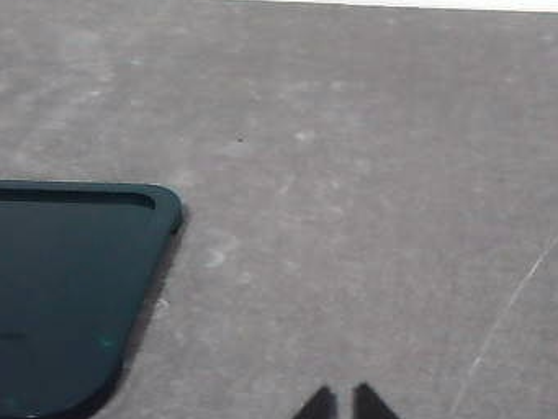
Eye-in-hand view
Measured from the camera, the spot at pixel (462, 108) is 497 millimeters away.
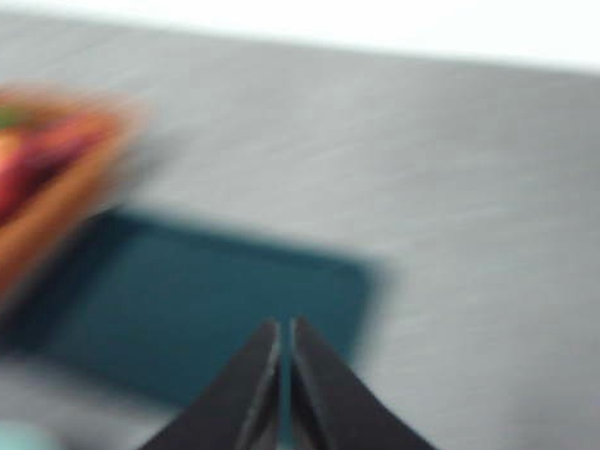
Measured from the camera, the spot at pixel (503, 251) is 473 millimeters away.
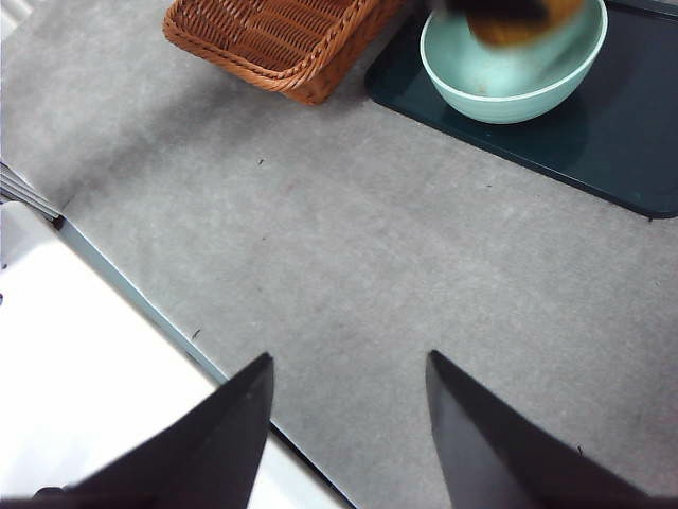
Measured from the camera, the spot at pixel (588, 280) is 303 millimeters away.
